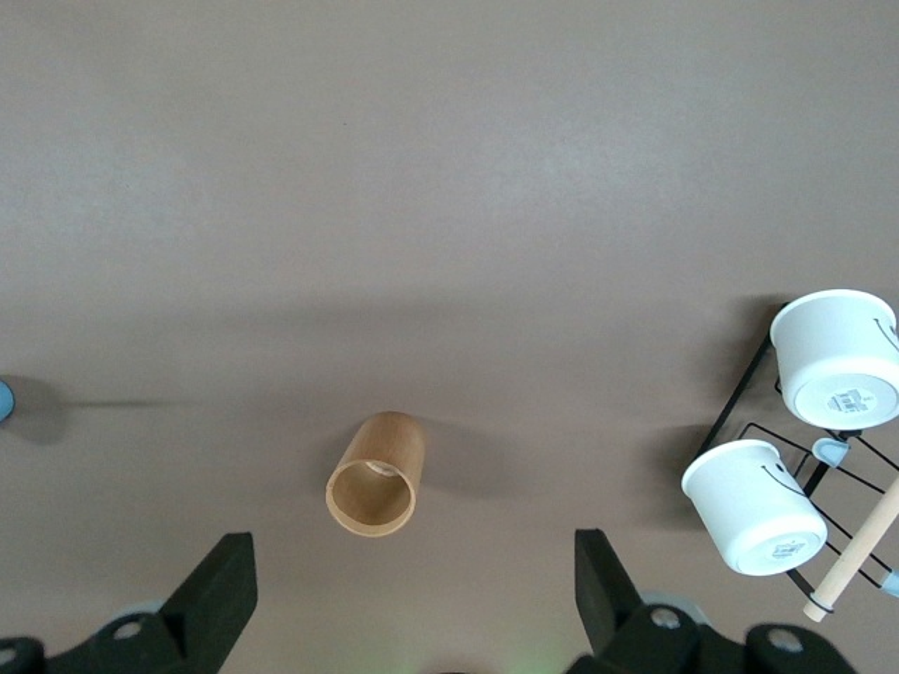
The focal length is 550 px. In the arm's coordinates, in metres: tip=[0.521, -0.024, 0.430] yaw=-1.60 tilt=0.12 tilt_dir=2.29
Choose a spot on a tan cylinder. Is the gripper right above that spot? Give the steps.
Tan cylinder: pixel (372, 485)
Spot straight below the gripper: (472, 317)
Error right in the picture ≈ -0.104 m
Error up in the picture ≈ -0.172 m
Picture right, in the arm's axes = (cos(yaw), sin(yaw)) = (cos(-1.60), sin(-1.60)) = (-0.029, -1.000)
Picture up, in the arm's axes = (-sin(yaw), cos(yaw)) = (1.000, -0.029)
Move = error right · picture right + error up · picture up = -0.104 · (-0.029, -1.000) + (-0.172) · (1.000, -0.029) = (-0.169, 0.109) m
Goal = tip + move = (0.521, -0.024) + (-0.169, 0.109) = (0.352, 0.085) m
Distance to move = √((-0.169)² + 0.109²) = 0.201 m
Lined up (within 0.02 m)? 0.201 ≥ 0.02, so no
